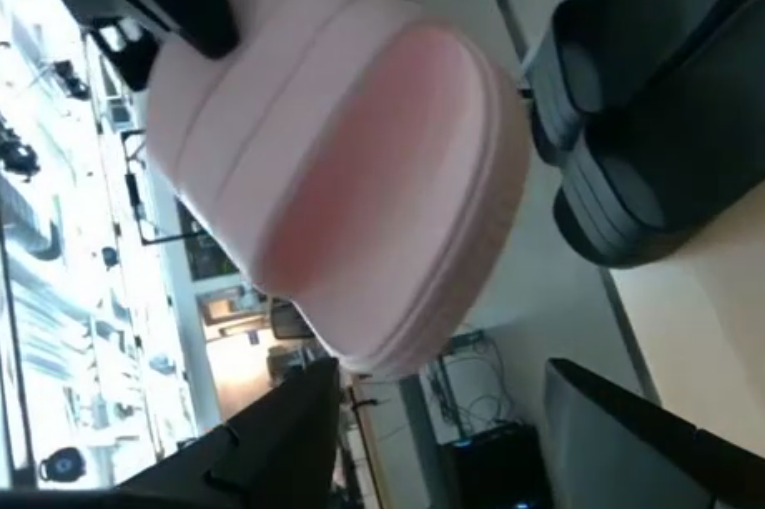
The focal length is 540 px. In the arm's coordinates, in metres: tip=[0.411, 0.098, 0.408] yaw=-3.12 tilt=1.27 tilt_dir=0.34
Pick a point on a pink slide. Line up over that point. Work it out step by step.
Pink slide: pixel (338, 140)
Going straight down, the gripper lands: right of the picture
Gap right in the picture ≈ -0.067 m
Gap up in the picture ≈ 0.027 m
Picture right, in the arm's axes = (cos(yaw), sin(yaw)) = (cos(-3.12), sin(-3.12)) = (-1.000, -0.022)
Picture up, in the arm's axes = (-sin(yaw), cos(yaw)) = (0.022, -1.000)
Move = gap right · picture right + gap up · picture up = -0.067 · (-1.000, -0.022) + 0.027 · (0.022, -1.000) = (0.068, -0.026) m
Goal = tip + move = (0.411, 0.098) + (0.068, -0.026) = (0.479, 0.072) m
Length of the move = √(0.068² + (-0.026)²) = 0.073 m
Already lined up (within 0.02 m)? 0.073 ≥ 0.02, so no
